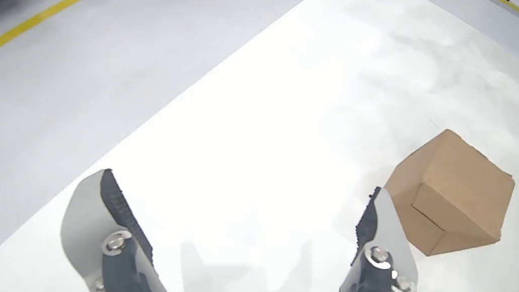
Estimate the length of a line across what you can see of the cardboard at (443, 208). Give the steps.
Physical size ≈ 11.0 cm
Opposite edges: (415, 246), (484, 156)
Size in the image = √((484 - 415)² + (246 - 156)²) = 113 px
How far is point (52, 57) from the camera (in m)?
1.151
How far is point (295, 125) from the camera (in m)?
0.311
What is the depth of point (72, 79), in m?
1.103
